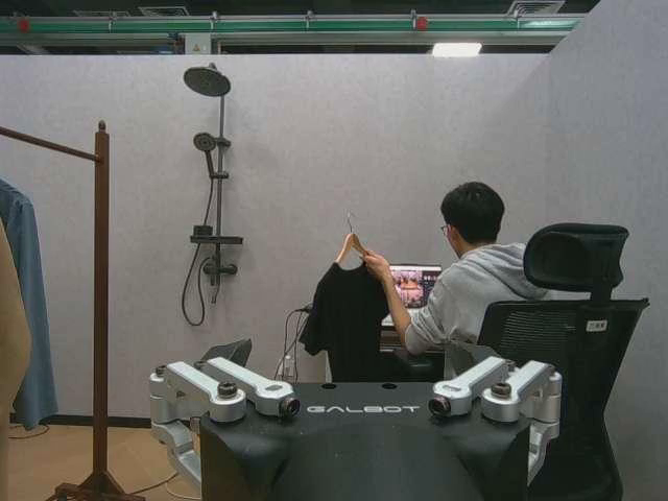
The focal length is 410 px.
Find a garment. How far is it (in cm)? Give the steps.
Location: (349, 312)
Endpoints: (308, 317), (380, 326)
Span in the image = sqrt((380 - 308)^2 + (326 - 317)^2) = 73 px
True span ≈ 24.8 cm
Distance from the camera = focal length * true span / span in the image = 410 * 24.8 / 73 = 139.3 cm
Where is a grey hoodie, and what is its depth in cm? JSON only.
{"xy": [487, 276], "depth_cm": 117.6}
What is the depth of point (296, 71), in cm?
234.6
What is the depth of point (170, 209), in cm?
238.8
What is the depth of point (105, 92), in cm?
240.9
